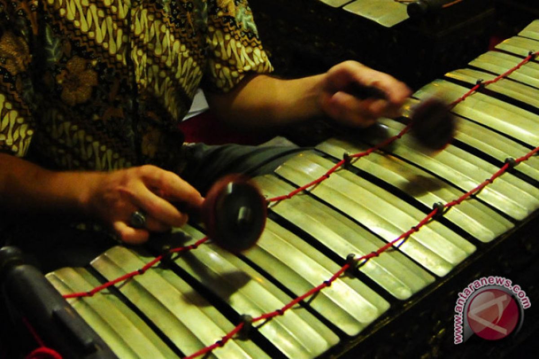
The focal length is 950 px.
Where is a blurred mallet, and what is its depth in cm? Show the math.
Position in the image: (421, 117)
Edges: (350, 84), (454, 134)
Apparent span = sqrt((454 - 350)**2 + (134 - 84)**2) = 115 px
Real span ~ 12.0 cm
Depth = focal length * real span / apparent span = 950 * 12.0 / 115 = 99.1 cm
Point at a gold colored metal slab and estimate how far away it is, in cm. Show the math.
Position in the image: (379, 212)
Edges: (289, 159), (461, 259)
Apparent span = sqrt((461 - 289)**2 + (259 - 159)**2) = 199 px
Real span ~ 19.6 cm
Depth = focal length * real span / apparent span = 950 * 19.6 / 199 = 93.6 cm
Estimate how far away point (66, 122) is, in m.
0.984
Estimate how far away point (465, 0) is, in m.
1.224
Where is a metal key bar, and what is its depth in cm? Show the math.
Position in the image: (425, 190)
Edges: (329, 140), (504, 232)
Apparent span = sqrt((504 - 329)**2 + (232 - 140)**2) = 198 px
Real span ~ 19.9 cm
Depth = focal length * real span / apparent span = 950 * 19.9 / 198 = 95.5 cm
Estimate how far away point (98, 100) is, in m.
0.983
